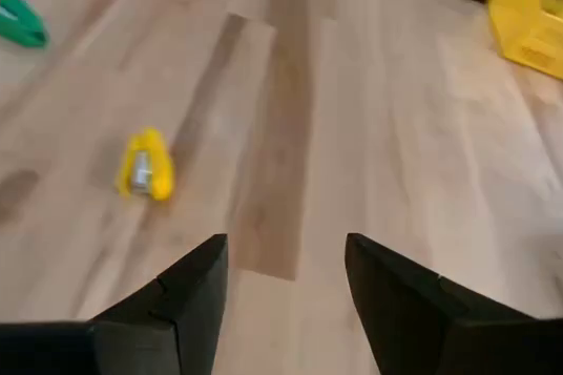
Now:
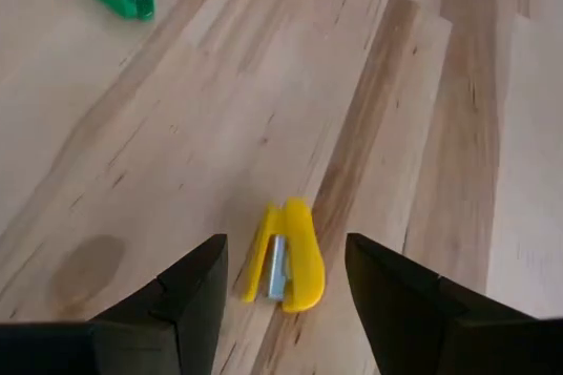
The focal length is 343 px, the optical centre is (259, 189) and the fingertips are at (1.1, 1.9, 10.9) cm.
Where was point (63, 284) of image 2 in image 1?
out of view
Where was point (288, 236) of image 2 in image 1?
[145, 149]
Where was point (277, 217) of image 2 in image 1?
[139, 140]
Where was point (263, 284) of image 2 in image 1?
[131, 181]
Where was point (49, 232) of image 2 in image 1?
out of view
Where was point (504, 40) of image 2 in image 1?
[316, 34]
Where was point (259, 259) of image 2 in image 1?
[127, 167]
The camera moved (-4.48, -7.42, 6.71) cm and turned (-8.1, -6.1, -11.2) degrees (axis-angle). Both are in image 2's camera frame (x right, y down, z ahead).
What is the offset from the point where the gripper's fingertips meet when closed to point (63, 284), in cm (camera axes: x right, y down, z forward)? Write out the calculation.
In image 1: out of view, so can't triangulate
Estimated depth: about 11.2 cm
Right of the camera = (x - centre x) * depth / focal length = (63 - 259) * 11.2 / 343 = -6.4 cm
Down from the camera = (y - centre y) * depth / focal length = (284 - 189) * 11.2 / 343 = 3.1 cm
Offset = (right, down, depth) - fingertips = (-6.4, 3.1, 11.2) - (1.1, 1.9, 10.9) = (-7.5, 1.2, 0.3) cm
Between the fingers? no
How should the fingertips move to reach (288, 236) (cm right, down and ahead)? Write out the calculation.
In image 1: (145, 149)
Lens distortion: small
Without the rotation = (145, 149) rotated by (8.1, 6.1, 11.2) degrees = (196, 83)
Parallax in y = 83 - 236 = -153 px
Pixels from centre = 83 - 189 = -106 px
Depth = (focal length * move down - pixels from centre * move ahead) / parallax = (343 * (-7.42) - (-106) * 6.71) / (-153) = (-2545.06 - (-711.26)) / (-153) = -1833.8 / (-153) = 12.0 cm
Right of the camera = (x - centre x) * depth / focal length = (288 - 259) * 12.0 / 343 = 1.0 cm
Down from the camera = (y - centre y) * depth / focal length = (236 - 189) * 12.0 / 343 = 1.6 cm
Offset = (right, down, depth) - fingertips = (1.0, 1.6, 12.0) - (1.1, 1.9, 10.9) = (-0.1, -0.3, 1.1) cm
Between the fingers? maybe
